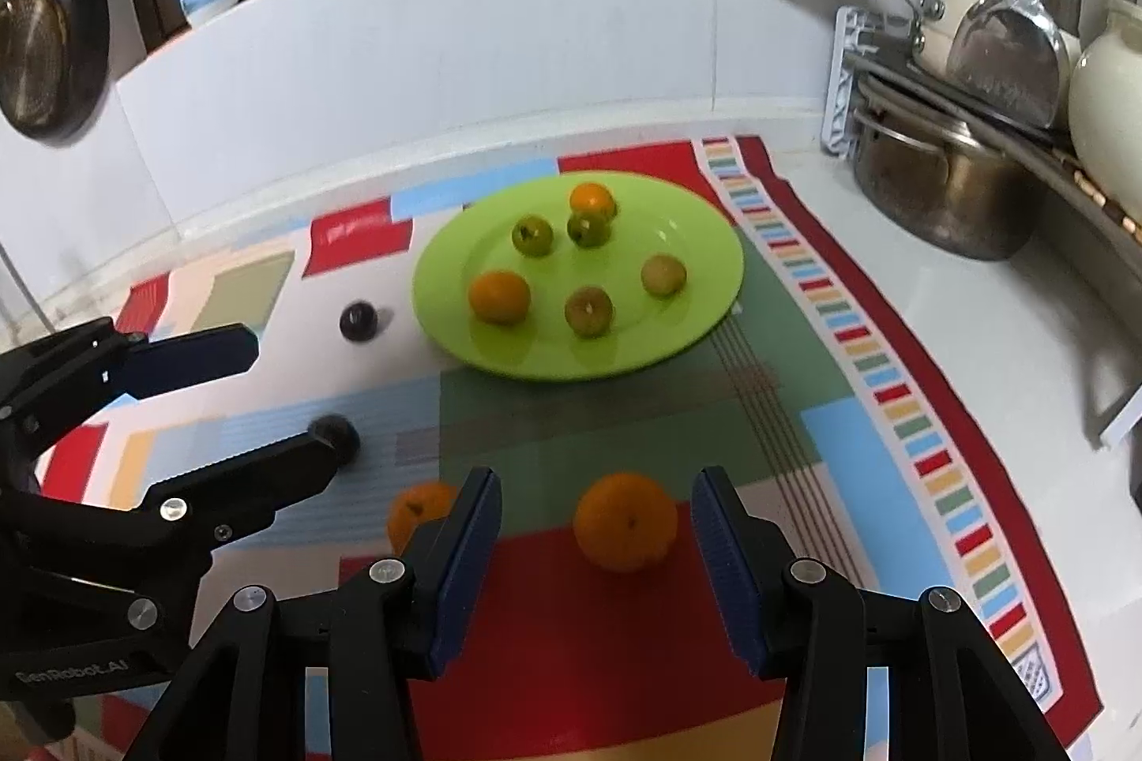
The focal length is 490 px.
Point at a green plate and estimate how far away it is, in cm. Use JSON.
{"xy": [661, 215], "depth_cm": 35.3}
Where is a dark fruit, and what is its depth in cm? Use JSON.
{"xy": [591, 312], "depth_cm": 26.7}
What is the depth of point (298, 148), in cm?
36.8
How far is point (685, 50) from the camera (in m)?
0.38
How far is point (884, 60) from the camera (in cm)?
31.6
